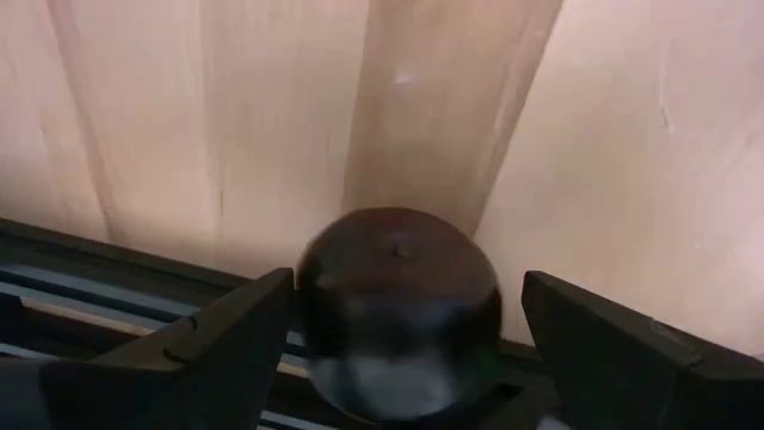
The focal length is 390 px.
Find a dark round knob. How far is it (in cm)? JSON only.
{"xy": [396, 300], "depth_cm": 9.7}
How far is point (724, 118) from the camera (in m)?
0.093
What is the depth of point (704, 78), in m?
0.090
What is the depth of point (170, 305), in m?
0.135
